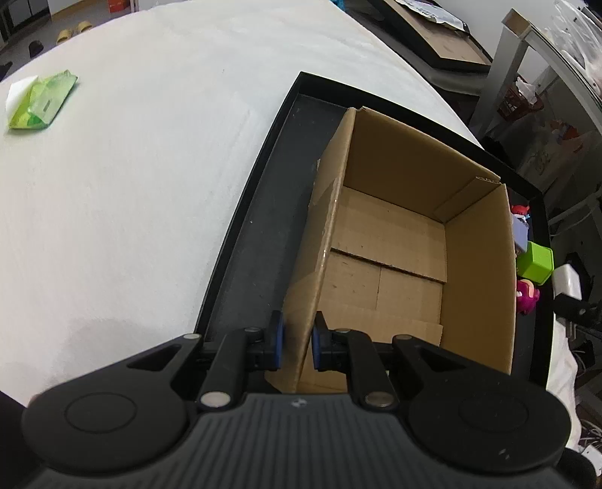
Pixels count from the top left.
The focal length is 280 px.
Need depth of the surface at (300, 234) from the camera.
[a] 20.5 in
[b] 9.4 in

[b] 9.4 in

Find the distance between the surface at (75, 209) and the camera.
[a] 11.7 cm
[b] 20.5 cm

[b] 20.5 cm

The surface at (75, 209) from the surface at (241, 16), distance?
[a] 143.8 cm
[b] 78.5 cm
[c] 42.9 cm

[c] 42.9 cm

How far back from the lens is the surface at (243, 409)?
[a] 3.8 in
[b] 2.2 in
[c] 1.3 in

[b] 2.2 in

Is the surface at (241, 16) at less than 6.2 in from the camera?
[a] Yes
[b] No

[b] No

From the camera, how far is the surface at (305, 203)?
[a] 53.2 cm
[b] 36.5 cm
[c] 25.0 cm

[c] 25.0 cm

